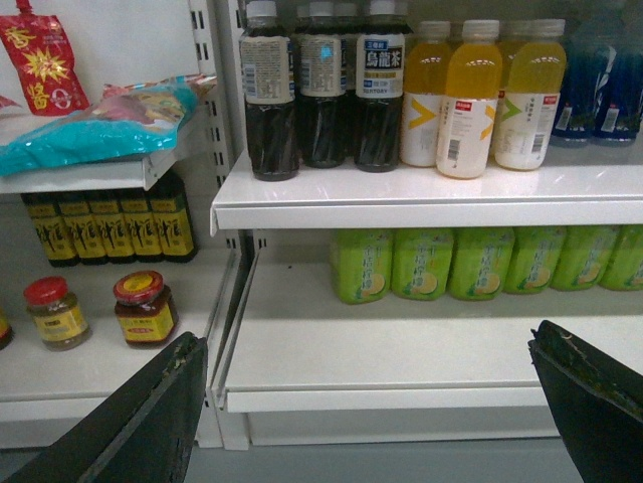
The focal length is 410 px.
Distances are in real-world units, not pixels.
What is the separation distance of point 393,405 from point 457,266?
0.866 feet

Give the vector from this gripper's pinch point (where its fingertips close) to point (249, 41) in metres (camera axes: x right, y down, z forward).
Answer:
(-0.101, -0.264, 0.368)

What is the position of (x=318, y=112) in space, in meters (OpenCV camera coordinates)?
(-0.014, -0.186, 0.550)

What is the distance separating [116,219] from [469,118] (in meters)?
0.676

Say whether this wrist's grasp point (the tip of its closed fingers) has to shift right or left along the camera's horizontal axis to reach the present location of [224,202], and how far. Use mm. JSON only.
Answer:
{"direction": "left", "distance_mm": 135}

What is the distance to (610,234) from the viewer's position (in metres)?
0.688

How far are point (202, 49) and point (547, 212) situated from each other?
0.628m

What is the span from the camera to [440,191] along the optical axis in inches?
20.06

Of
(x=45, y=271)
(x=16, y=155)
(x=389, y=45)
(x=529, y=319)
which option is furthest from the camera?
(x=45, y=271)

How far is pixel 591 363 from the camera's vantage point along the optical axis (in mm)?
81

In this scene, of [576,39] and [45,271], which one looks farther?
[45,271]

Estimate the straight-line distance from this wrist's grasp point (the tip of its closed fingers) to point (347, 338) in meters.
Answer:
0.575

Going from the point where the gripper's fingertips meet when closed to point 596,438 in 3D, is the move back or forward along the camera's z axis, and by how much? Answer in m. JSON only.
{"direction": "back", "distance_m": 0.020}

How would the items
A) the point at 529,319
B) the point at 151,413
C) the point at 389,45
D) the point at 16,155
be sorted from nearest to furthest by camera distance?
1. the point at 151,413
2. the point at 16,155
3. the point at 389,45
4. the point at 529,319

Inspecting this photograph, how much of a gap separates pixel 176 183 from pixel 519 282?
682 millimetres

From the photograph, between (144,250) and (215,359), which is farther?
(144,250)

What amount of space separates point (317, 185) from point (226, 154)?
35.5 cm

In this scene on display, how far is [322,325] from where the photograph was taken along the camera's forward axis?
2.259 feet

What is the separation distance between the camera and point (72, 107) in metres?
0.693

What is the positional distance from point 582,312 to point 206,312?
66.2 cm

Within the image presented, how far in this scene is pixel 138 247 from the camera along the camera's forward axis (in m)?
0.838

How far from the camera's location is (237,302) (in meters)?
0.788

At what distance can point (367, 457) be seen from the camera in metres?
0.679

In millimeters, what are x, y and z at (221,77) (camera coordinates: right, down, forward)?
(-201, -320, 755)

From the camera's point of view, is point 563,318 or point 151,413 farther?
point 563,318

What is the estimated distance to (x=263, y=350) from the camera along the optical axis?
645 mm

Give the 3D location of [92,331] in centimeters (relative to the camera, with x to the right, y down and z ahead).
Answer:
(-39.4, 13.8, 67.3)
